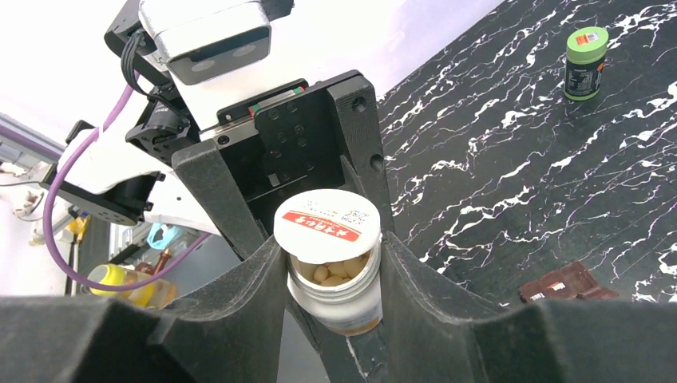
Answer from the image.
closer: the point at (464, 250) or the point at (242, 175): point at (242, 175)
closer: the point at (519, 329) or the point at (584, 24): point at (519, 329)
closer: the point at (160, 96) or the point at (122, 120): point at (160, 96)
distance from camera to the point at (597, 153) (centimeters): 52.1
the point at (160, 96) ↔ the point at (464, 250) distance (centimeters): 47.0
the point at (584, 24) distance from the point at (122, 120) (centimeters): 77.3
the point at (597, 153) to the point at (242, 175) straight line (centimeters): 56.1
